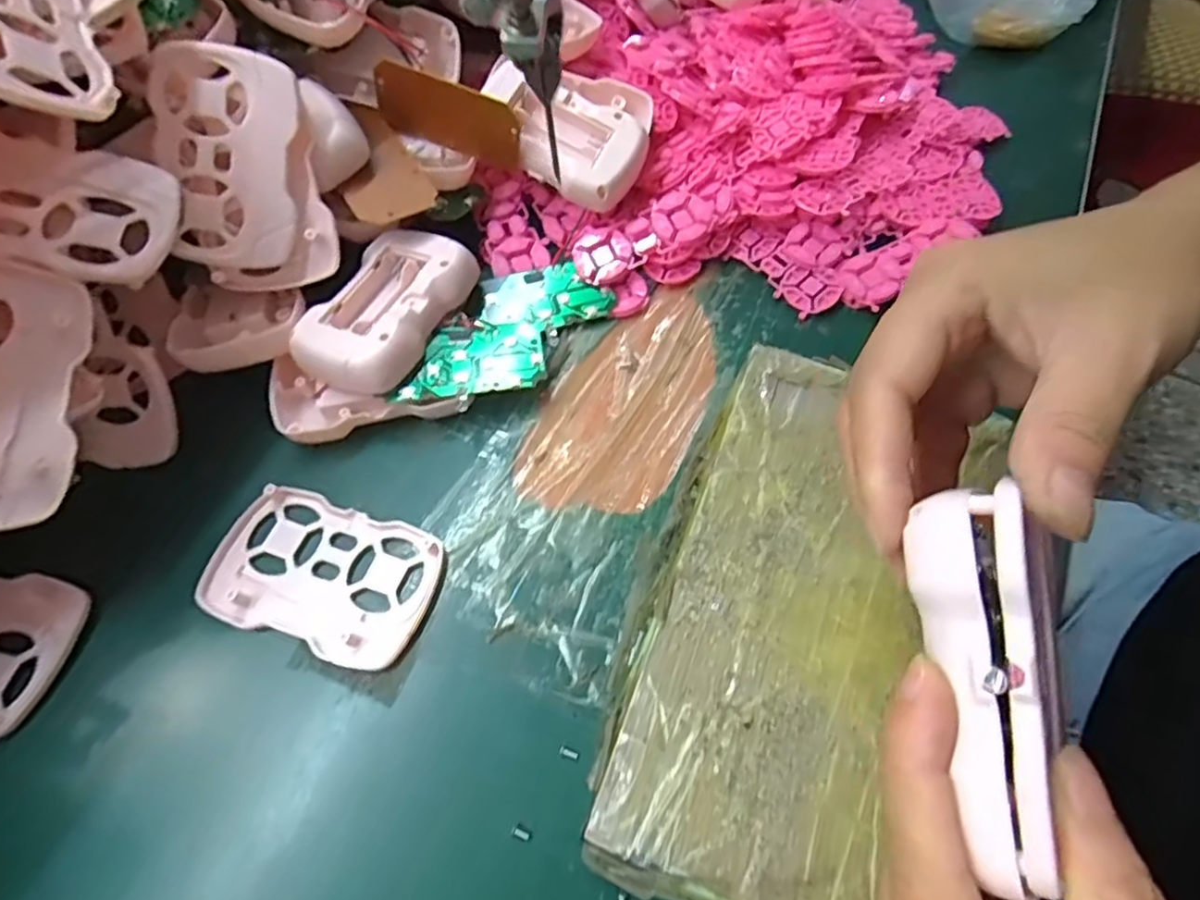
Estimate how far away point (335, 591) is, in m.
0.26
